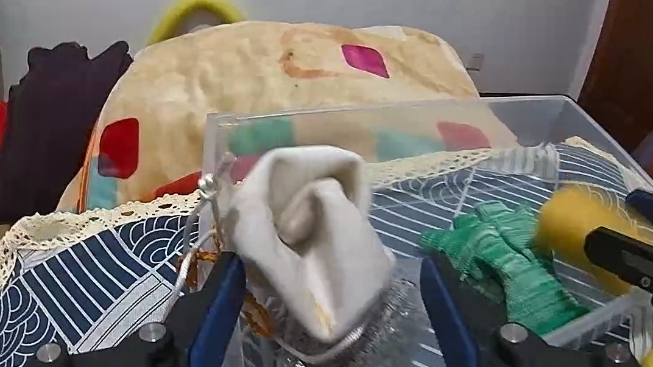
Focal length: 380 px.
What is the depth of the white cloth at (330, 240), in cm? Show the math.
Physical size ≈ 5.9 cm
Edges: (258, 162), (379, 293)
Size in the image = √((379 - 258)² + (293 - 162)²) = 178 px
Distance from the camera = focal length · physical size / size in the image = 380 · 5.9 / 178 = 12.6 cm
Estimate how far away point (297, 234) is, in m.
0.12
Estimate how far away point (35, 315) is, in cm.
16.3
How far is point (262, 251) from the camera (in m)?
0.11
